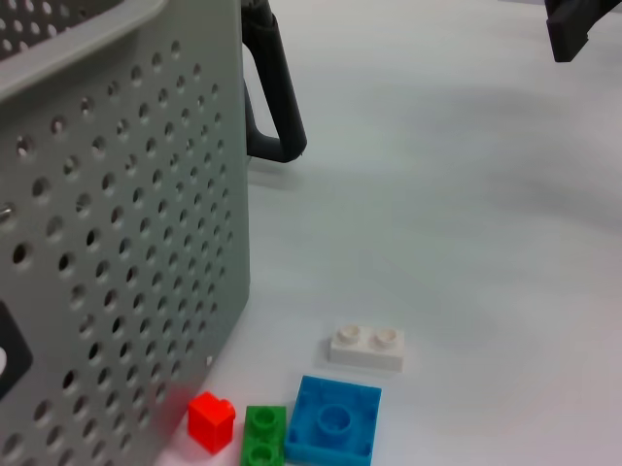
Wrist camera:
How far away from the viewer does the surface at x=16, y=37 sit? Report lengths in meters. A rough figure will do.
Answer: Approx. 0.29 meters.
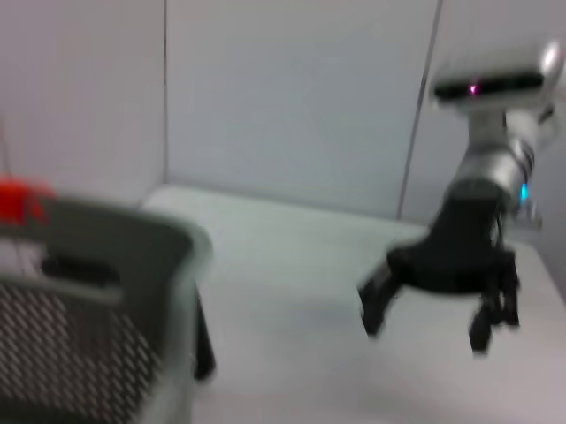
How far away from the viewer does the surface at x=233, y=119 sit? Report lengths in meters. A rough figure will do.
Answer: Approx. 0.85 meters.
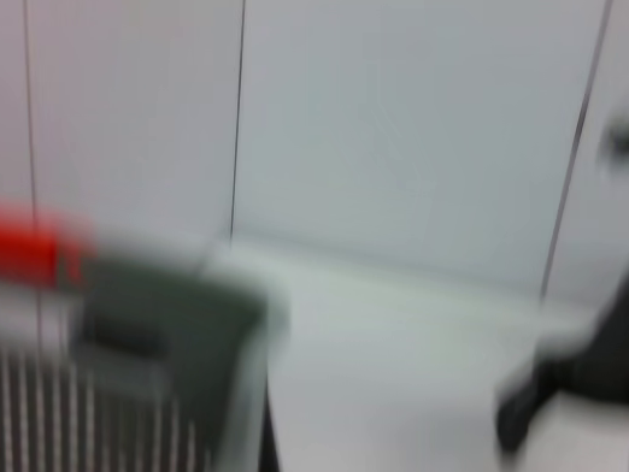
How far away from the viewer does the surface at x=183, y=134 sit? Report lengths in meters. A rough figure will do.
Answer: Approx. 0.76 meters.
